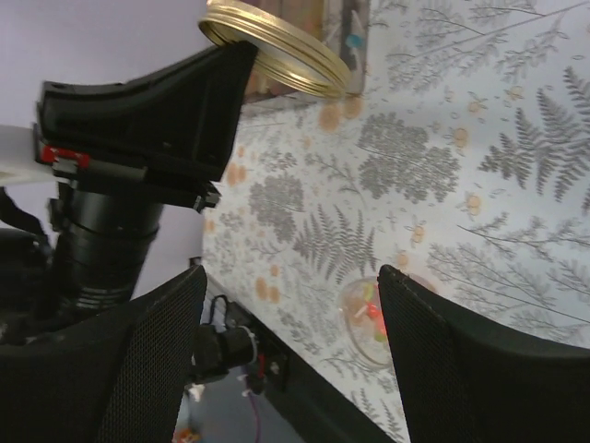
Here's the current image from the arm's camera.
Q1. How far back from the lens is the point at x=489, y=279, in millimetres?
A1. 299 mm

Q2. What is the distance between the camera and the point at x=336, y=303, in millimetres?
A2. 456 mm

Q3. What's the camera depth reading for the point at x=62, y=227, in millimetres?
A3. 217 mm

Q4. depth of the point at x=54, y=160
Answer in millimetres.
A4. 173 mm

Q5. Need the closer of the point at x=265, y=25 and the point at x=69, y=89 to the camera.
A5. the point at x=265, y=25

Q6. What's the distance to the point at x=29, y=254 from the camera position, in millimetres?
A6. 206 mm

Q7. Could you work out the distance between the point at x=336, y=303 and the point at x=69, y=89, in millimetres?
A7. 357 mm

